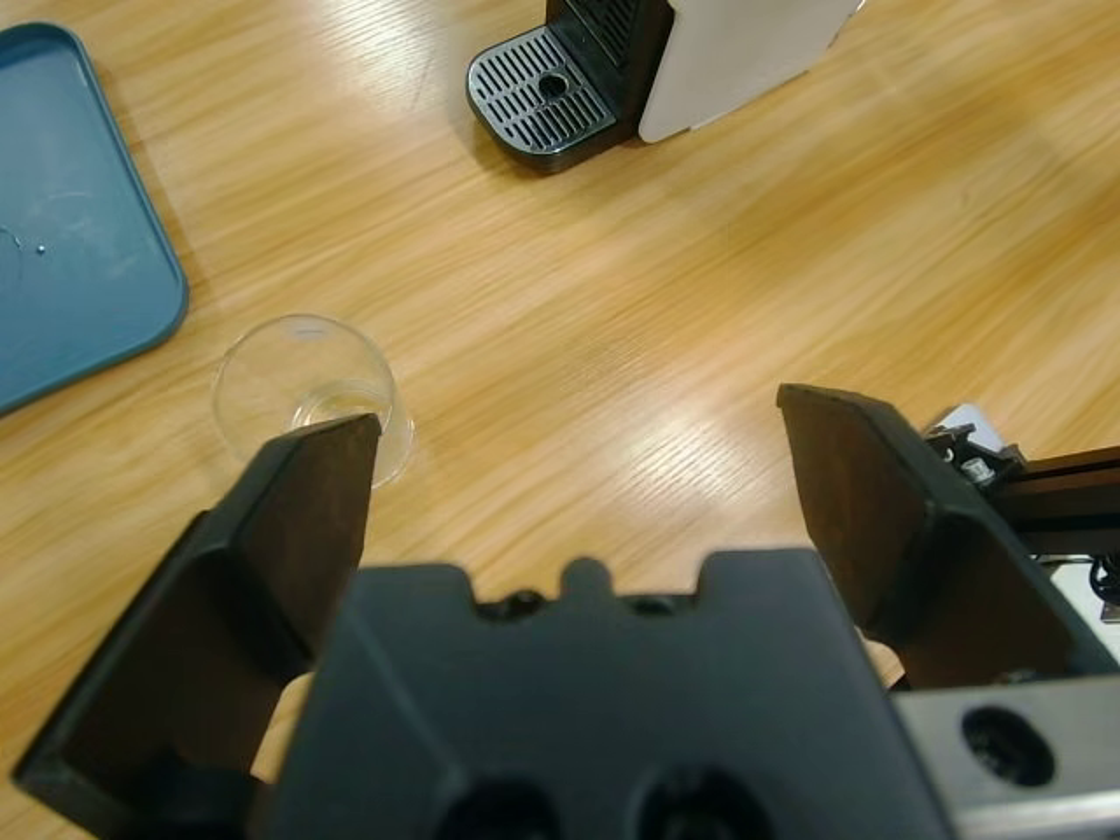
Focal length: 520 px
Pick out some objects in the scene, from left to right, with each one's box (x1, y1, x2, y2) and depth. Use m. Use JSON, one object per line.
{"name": "blue tray", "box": [0, 23, 187, 413], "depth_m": 0.287}
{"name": "clear glass cup", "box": [212, 315, 413, 488], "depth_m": 0.296}
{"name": "black and white coffee machine", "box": [467, 0, 863, 172], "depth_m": 0.328}

